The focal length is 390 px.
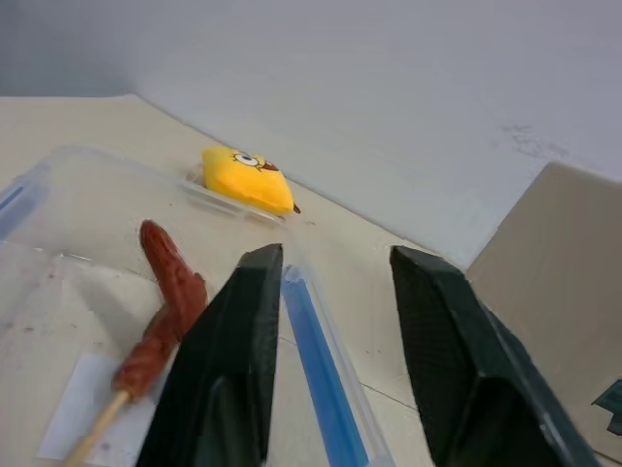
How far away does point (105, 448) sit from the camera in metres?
0.145

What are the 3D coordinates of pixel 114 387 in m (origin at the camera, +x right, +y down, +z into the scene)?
(-0.082, 0.064, 0.166)

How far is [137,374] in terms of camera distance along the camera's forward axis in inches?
6.77

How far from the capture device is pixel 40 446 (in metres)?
0.136

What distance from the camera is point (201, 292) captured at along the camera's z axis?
22.3cm

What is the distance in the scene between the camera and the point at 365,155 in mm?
589

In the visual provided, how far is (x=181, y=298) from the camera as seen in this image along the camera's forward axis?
213 mm

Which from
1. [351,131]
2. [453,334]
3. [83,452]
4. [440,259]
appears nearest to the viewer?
[453,334]

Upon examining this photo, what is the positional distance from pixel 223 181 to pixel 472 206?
0.403 m

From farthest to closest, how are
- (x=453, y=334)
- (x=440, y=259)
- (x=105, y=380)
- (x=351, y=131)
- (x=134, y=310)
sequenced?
(x=351, y=131) → (x=134, y=310) → (x=105, y=380) → (x=440, y=259) → (x=453, y=334)

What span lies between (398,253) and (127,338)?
156mm

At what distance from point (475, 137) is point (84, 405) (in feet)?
1.869

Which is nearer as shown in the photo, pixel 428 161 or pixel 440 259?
pixel 440 259

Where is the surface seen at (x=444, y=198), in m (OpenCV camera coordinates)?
(0.219, -0.062, 0.597)

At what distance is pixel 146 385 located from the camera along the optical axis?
0.562 ft

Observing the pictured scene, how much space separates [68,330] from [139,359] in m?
0.037

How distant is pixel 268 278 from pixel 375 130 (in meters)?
0.535

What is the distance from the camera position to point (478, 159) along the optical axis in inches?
22.33

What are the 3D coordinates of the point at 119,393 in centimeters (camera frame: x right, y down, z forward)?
(-7.9, 6.6, 16.5)

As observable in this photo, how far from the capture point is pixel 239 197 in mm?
388

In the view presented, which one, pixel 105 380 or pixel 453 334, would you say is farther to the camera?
pixel 105 380

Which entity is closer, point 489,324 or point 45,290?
point 489,324
